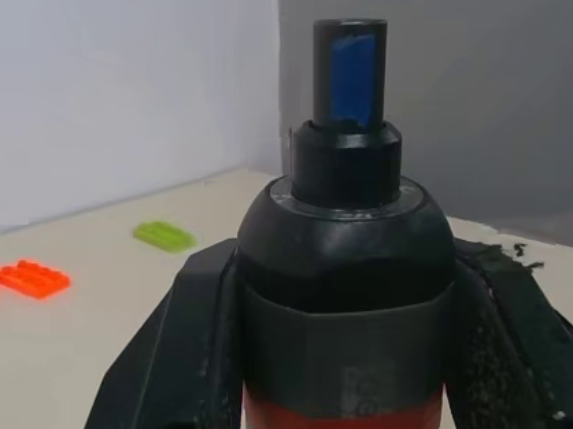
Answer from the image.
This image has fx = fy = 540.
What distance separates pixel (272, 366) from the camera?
0.079 m
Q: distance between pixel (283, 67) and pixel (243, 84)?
0.081 m
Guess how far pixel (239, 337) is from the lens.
0.082 m
